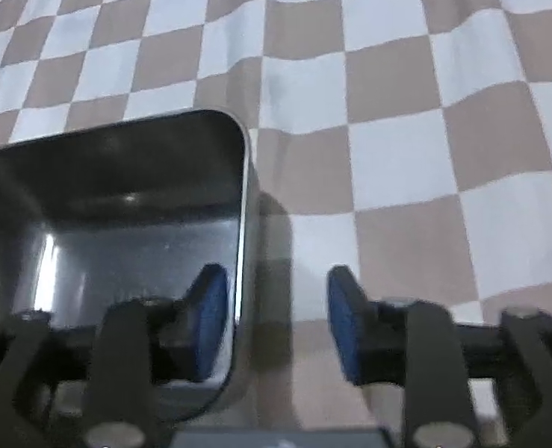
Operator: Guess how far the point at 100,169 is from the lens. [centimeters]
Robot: 21.5 centimeters
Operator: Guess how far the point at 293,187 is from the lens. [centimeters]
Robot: 21.4 centimeters
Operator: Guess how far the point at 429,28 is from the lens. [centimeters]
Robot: 22.7 centimeters
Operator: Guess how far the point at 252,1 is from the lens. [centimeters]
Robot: 27.1 centimeters
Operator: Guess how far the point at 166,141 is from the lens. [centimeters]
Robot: 19.7 centimeters
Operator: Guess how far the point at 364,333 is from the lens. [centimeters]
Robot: 9.5 centimeters
